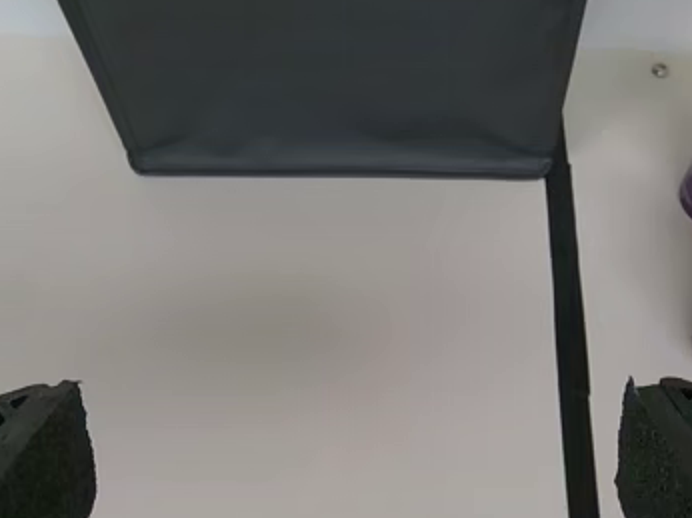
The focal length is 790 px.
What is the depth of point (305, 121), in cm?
51.6
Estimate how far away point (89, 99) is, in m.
0.574
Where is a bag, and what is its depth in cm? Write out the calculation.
Location: (339, 43)
Opposite edges: (71, 27), (579, 27)
Size in pixels = 579 - 71 = 508 px
Physical size ≈ 28.9 cm
Depth = focal length · physical size / size in pixels = 790 · 28.9 / 508 = 44.9 cm
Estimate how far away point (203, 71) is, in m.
0.475
